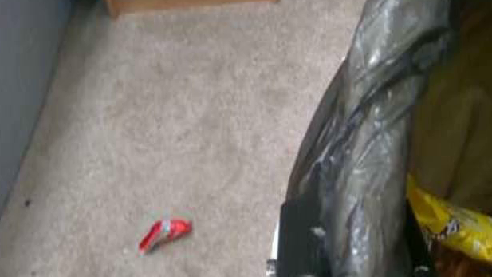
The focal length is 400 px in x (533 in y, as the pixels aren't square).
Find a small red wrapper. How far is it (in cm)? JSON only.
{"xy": [165, 233], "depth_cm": 57.9}
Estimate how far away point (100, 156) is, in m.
0.677
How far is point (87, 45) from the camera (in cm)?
85.4
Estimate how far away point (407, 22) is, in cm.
11.6
